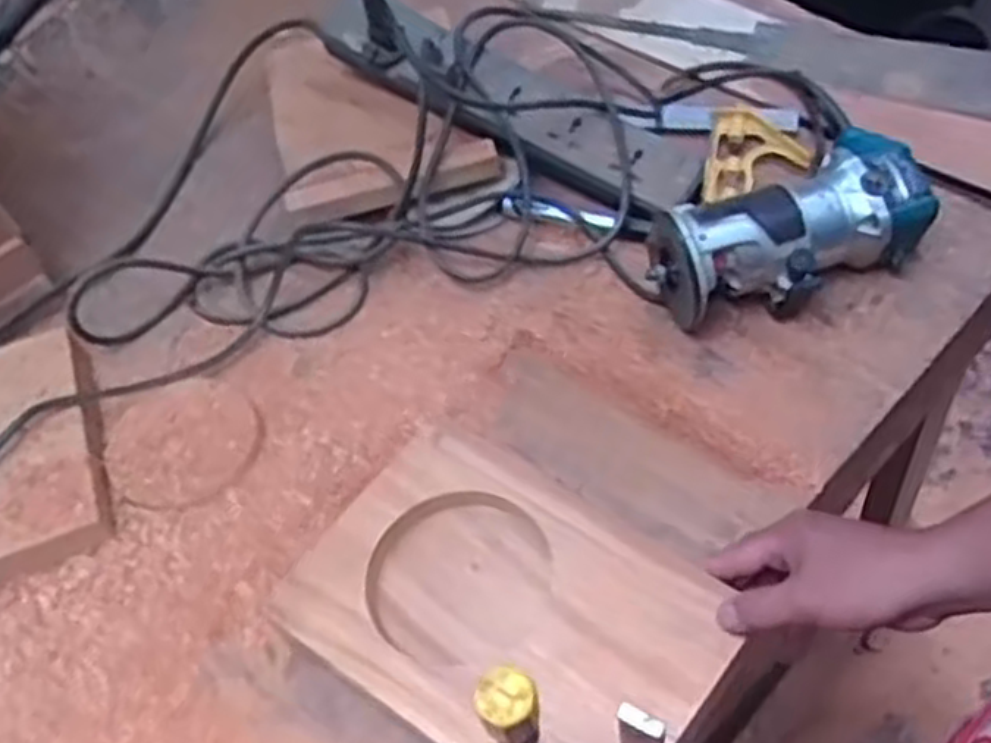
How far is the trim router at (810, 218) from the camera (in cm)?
78.8
